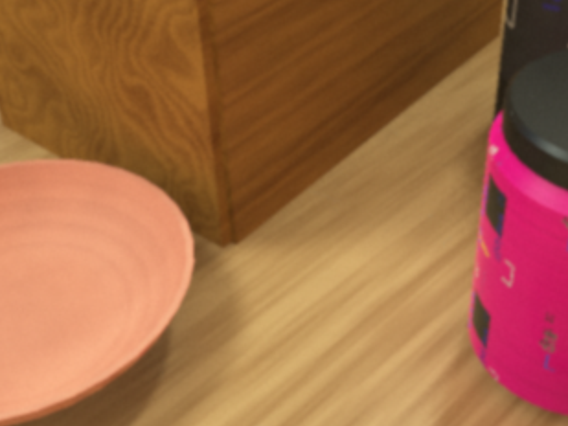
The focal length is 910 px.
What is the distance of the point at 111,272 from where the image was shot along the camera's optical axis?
423mm

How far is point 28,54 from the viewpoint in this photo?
1.524ft

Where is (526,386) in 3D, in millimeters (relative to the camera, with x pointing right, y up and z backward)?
(94, -67, -351)

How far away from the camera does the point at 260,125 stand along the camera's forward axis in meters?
0.42

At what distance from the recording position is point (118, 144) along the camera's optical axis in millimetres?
452

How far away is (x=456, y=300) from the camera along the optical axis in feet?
1.33

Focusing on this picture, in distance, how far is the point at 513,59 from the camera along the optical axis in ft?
1.50

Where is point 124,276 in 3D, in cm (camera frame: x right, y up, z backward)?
(-7.2, -2.8, -41.9)

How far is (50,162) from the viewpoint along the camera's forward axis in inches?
17.38

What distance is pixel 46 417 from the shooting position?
0.37 metres

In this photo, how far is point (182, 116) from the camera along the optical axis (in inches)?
15.87
